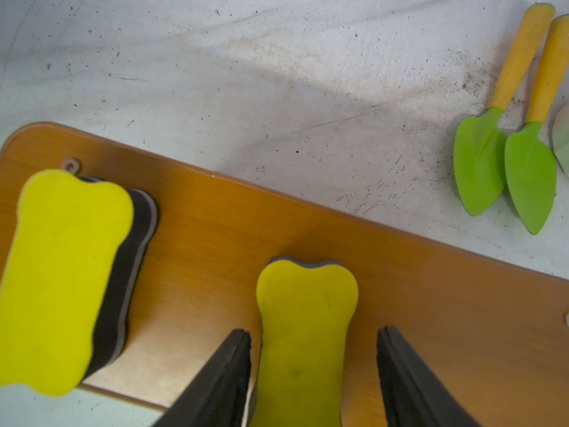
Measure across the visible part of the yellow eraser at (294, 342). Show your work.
Physical span ≈ 3.0 cm
Edge pixels: (262, 341), (345, 346)
Apparent span = √((345 - 262)² + (346 - 341)²) = 83 px
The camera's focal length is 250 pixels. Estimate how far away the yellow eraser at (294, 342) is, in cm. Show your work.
Distance = focal length · physical span / apparent span = 250 · 3.0 / 83 = 9.0 cm
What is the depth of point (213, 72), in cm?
26.5
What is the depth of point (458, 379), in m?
0.112
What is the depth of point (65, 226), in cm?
8.9
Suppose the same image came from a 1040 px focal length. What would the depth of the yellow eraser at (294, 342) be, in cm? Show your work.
Distance = focal length · physical span / apparent span = 1040 · 3.0 / 83 = 37.6 cm
